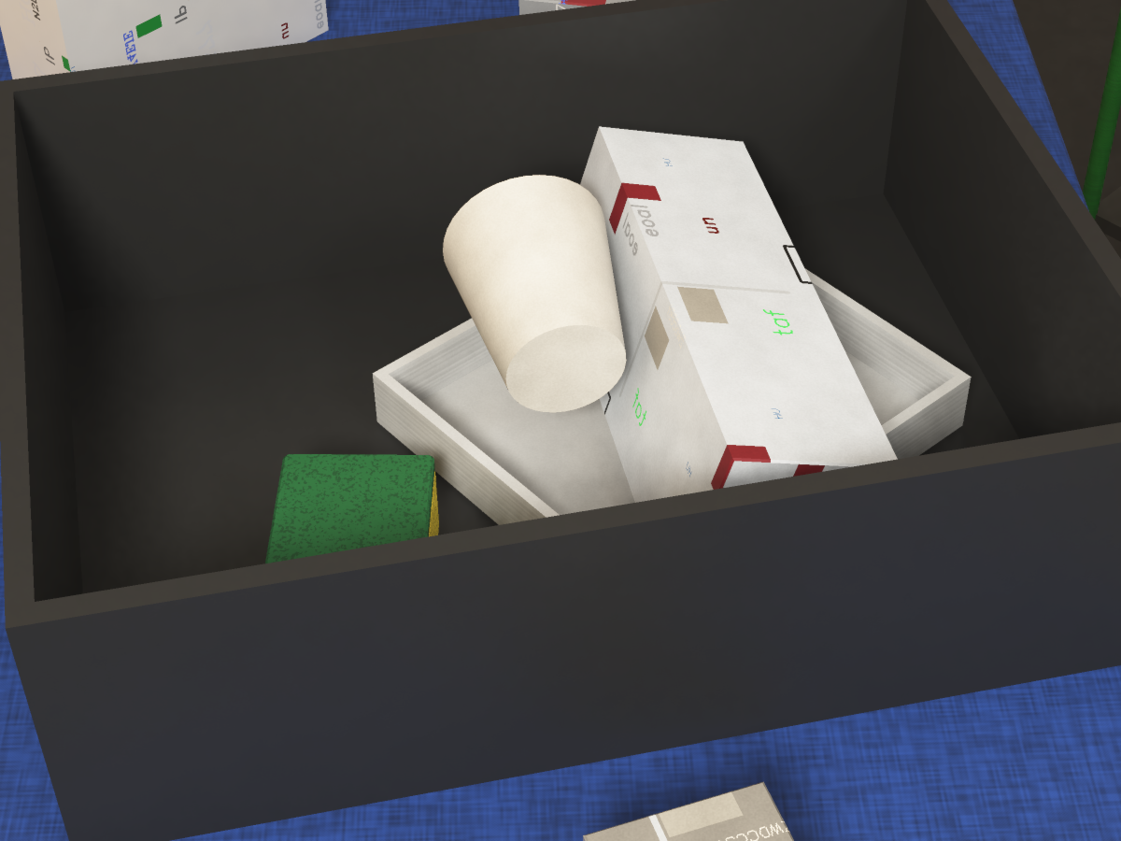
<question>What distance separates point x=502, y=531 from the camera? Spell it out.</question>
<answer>Twenty-five inches</answer>
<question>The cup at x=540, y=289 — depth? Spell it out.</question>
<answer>Thirty inches</answer>
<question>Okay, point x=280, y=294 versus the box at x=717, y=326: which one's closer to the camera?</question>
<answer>The box at x=717, y=326</answer>
